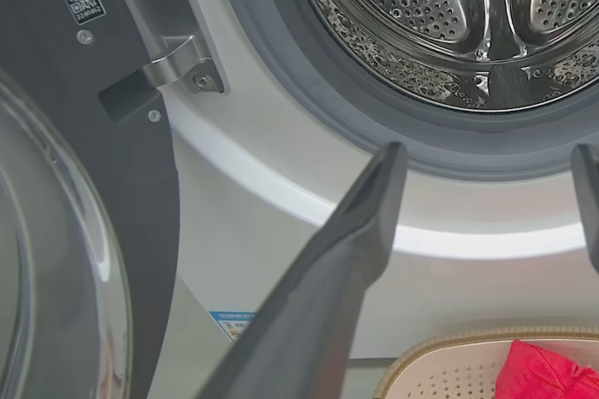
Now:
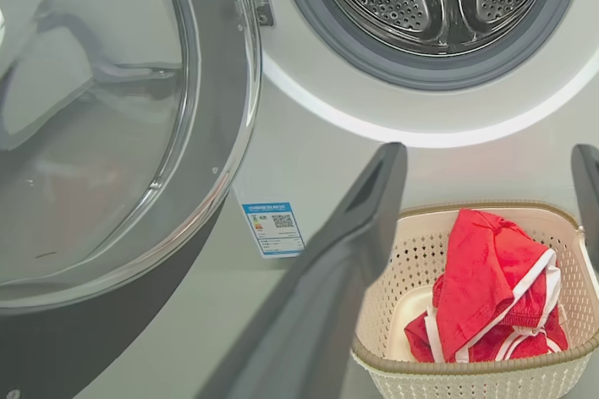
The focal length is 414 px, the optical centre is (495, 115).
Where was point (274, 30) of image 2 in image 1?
[226, 95]
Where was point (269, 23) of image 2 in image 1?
[216, 87]
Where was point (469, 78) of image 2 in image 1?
[539, 164]
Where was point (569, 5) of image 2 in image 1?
out of view
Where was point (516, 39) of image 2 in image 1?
out of view
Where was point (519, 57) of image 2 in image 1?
out of view
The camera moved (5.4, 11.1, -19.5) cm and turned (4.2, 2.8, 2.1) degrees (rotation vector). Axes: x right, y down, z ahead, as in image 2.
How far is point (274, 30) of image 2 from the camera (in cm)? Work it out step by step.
Same point in image 1: (226, 95)
Lens distortion: small
Corrected for the turn = (226, 95) rotated by (-4.2, -2.8, -2.1) degrees = (196, 136)
Disparity in y = 136 - 30 = 106 px
Pixels from centre = 136 - 115 = 21 px
Depth = (focal length × move down - pixels from centre × move ahead) / disparity = (414 × 11.1 - 21 × (-19.5)) / 106 = (4595.4 - (-409.5)) / 106 = 5004.9 / 106 = 47.2 cm
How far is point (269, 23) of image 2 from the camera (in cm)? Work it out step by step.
Same point in image 1: (216, 87)
Lens distortion: small
Corrected for the turn = (216, 87) rotated by (-4.2, -2.8, -2.1) degrees = (186, 128)
Disparity in y = 128 - 23 = 105 px
Pixels from centre = 128 - 115 = 13 px
Depth = (focal length × move down - pixels from centre × move ahead) / disparity = (414 × 11.1 - 13 × (-19.5)) / 105 = (4595.4 - (-253.5)) / 105 = 4848.9 / 105 = 46.2 cm
